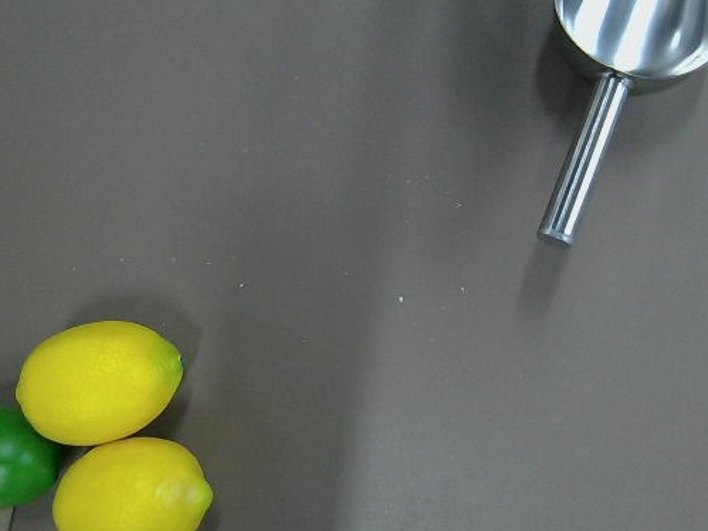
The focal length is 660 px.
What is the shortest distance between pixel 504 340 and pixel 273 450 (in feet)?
0.502

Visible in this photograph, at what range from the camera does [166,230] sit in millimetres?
410

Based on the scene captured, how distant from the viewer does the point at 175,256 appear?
40.9 cm

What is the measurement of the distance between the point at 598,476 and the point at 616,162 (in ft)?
0.599

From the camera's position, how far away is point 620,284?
375 mm

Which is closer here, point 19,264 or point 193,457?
point 193,457

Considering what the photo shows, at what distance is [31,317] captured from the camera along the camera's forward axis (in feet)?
1.374

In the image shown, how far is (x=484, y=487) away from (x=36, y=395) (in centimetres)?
25.3

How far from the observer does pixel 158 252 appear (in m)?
0.411

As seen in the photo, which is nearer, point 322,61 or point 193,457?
point 193,457

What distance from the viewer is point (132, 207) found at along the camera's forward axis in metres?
0.414

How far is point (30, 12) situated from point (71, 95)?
62 millimetres

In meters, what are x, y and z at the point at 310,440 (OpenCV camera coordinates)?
(-0.026, 0.105, 0.394)

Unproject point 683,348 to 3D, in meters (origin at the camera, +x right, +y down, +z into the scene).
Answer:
(0.189, 0.048, 0.370)

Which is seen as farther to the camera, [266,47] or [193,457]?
[266,47]

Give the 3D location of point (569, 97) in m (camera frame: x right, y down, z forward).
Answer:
(0.128, -0.100, 0.383)

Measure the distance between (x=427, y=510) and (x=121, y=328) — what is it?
204 millimetres

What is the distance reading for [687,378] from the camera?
36.9cm

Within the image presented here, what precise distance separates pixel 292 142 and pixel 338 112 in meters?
0.033

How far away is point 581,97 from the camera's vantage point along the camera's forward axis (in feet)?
1.255

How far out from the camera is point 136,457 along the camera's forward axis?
14.06 inches
